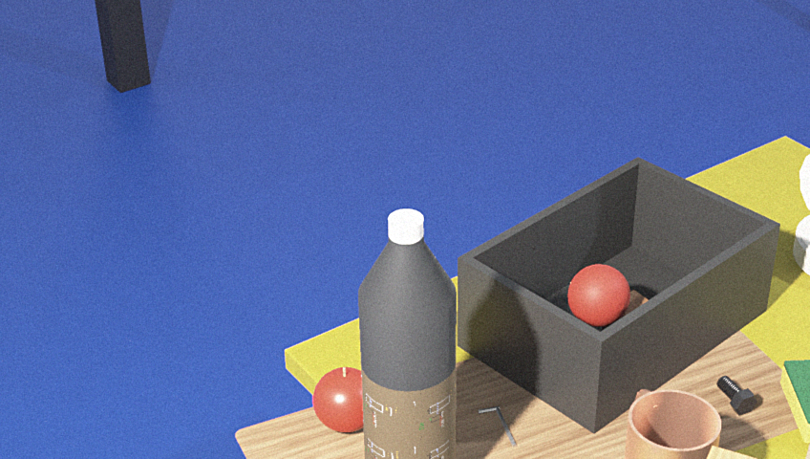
Would the bottle at (408, 348) be more than 1.6 m from the camera in this shot?
Options: Yes | No
Answer:
No
Roughly how far is the mug at (671, 426) from the point at (385, 39) in the actual scene?
Options: 1.31 m | 2.54 m
Answer:
2.54 m
What distance is there between the bolt at (737, 396) and the bottle at (408, 348)?
Options: 0.23 m | 0.73 m | 0.41 m | 0.13 m
Answer:
0.41 m
Can you measure the hex key at (501, 420) to the point at (69, 307)?
Options: 1.55 m | 0.86 m
Answer:
1.55 m
Less than 1.6 m from the camera: is that where the point at (60, 423) is?
Options: Yes | No
Answer:
No
